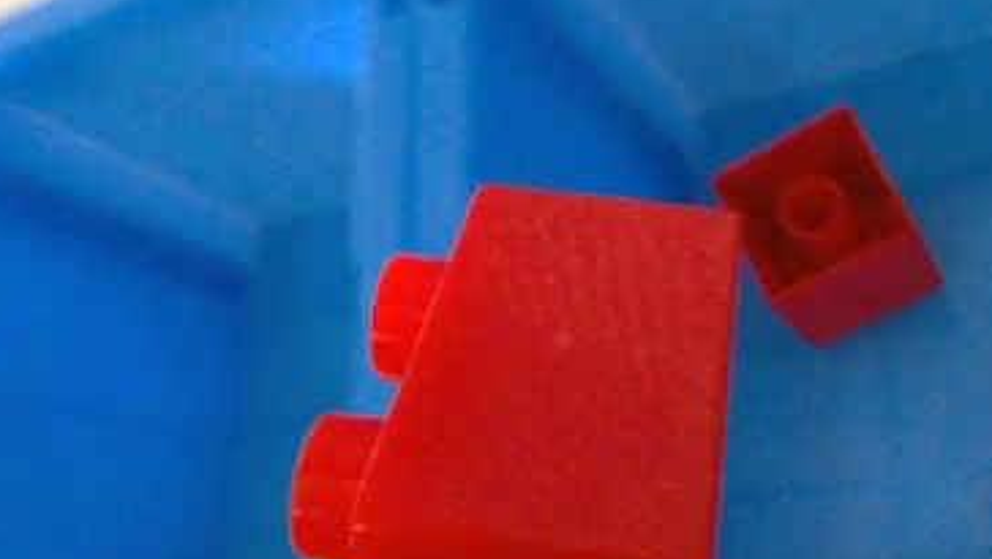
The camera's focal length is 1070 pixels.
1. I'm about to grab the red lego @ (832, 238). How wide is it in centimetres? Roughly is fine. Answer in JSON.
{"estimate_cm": 3}
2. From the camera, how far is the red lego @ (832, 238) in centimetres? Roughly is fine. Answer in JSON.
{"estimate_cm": 22}
